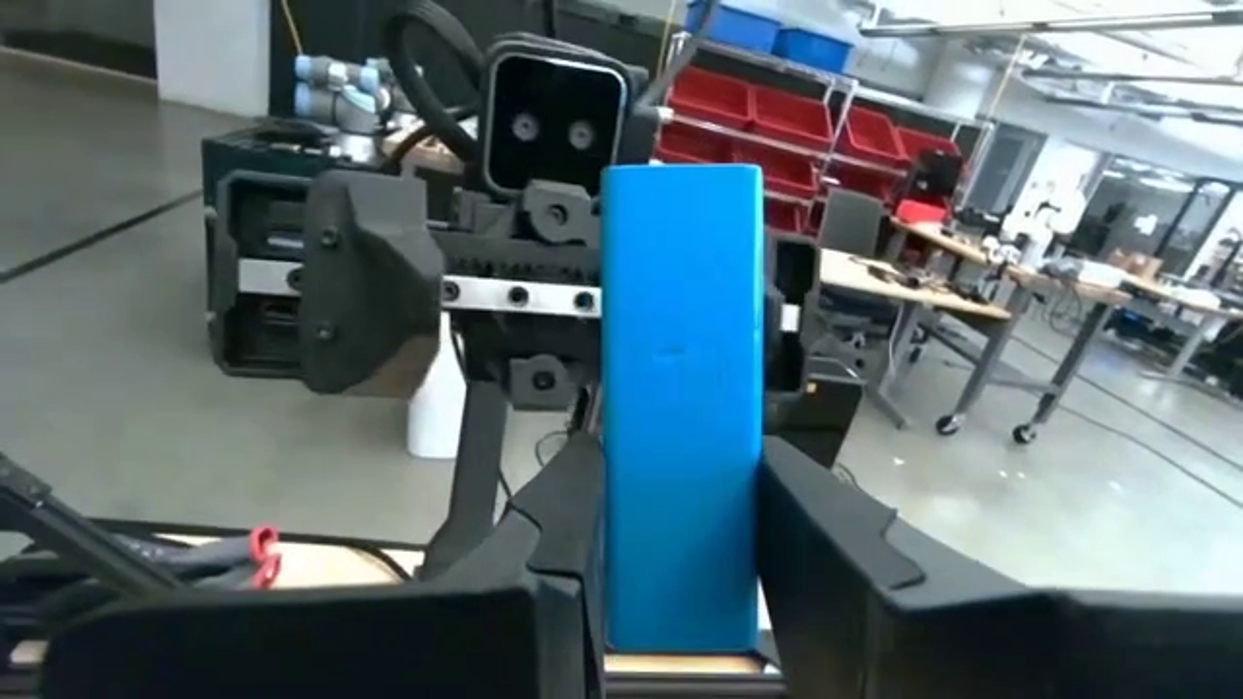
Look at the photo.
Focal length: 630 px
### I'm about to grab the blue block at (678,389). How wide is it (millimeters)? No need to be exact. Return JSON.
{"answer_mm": 24}

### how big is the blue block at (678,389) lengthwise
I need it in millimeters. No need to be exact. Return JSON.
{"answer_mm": 74}

